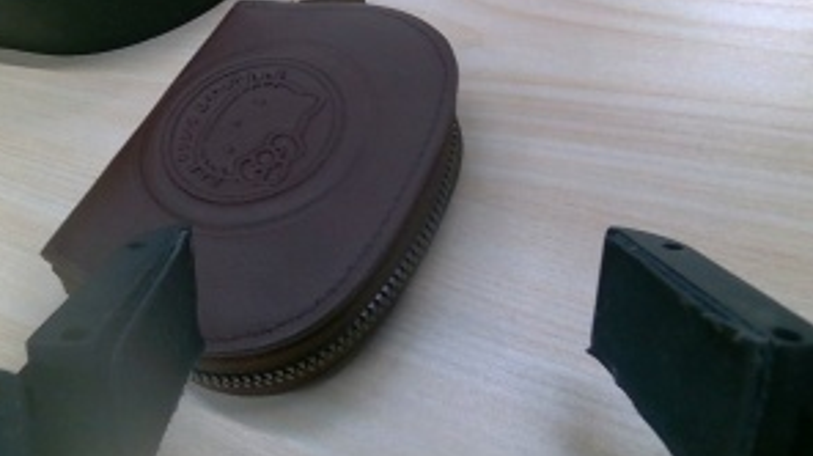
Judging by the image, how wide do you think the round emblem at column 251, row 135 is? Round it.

The round emblem at column 251, row 135: about 2 in.

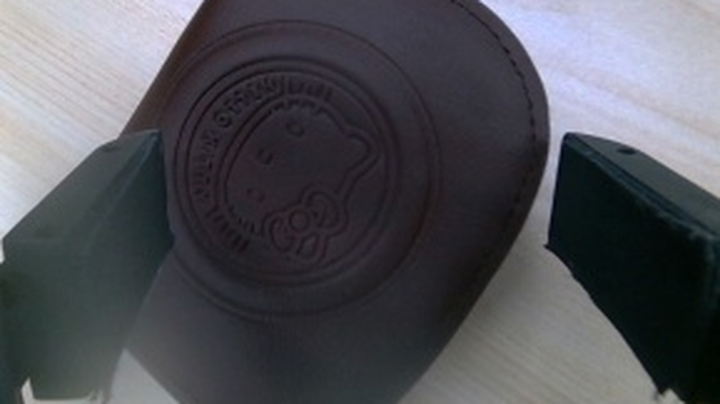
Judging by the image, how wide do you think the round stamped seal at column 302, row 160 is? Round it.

The round stamped seal at column 302, row 160: about 2 in.

